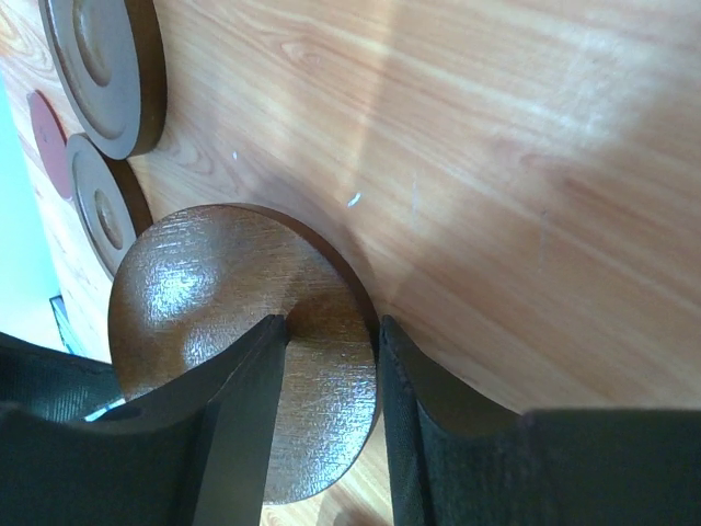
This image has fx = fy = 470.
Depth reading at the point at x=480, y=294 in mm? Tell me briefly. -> Depth: 121 mm.
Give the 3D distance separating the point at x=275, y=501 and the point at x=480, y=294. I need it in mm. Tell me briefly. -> Close to 113 mm.
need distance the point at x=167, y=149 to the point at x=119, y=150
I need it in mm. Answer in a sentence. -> That's roughly 29 mm.
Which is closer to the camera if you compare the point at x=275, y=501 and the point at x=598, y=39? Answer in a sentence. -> The point at x=598, y=39 is nearer the lens.
